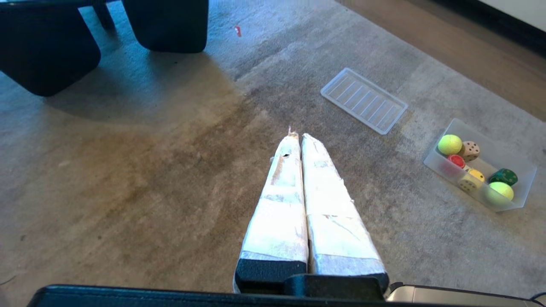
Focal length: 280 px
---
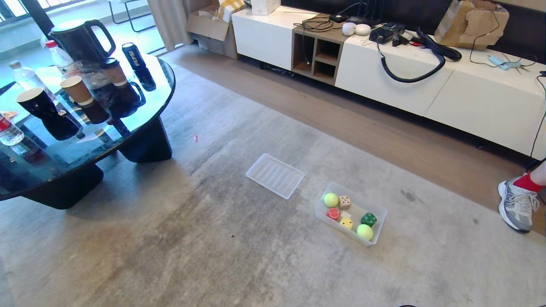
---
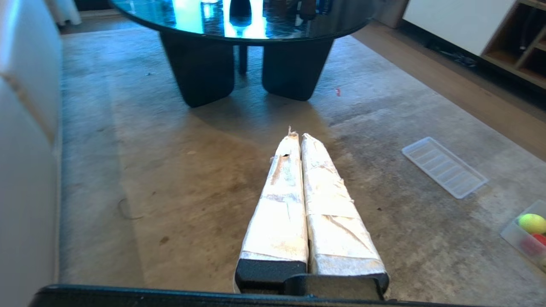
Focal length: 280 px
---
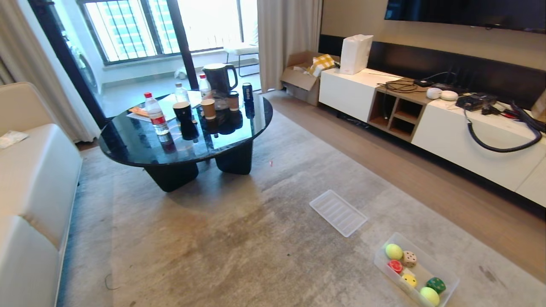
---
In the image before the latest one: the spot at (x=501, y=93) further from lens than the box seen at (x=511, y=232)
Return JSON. {"result": true}
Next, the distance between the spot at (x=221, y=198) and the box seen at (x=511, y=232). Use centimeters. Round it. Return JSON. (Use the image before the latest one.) {"result_cm": 91}
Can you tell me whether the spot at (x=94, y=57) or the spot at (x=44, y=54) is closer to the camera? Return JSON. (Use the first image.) {"result": "spot at (x=44, y=54)"}
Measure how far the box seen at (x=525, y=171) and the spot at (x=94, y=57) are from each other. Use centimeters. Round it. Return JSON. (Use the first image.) {"result_cm": 142}
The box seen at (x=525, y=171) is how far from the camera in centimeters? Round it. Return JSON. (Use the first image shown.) {"result_cm": 82}
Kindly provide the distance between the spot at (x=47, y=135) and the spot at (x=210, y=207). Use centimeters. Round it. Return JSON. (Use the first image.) {"result_cm": 53}
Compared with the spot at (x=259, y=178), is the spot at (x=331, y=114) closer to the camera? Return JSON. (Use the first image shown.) {"result": false}
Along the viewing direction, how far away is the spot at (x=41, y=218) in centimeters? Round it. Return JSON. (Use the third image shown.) {"result_cm": 53}
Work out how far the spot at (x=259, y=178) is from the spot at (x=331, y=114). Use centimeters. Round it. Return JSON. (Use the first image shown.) {"result_cm": 35}
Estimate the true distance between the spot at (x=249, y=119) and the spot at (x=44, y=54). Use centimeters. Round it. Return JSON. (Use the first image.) {"result_cm": 61}
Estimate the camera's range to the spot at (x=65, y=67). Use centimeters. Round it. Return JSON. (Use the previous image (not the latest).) {"result_cm": 134}
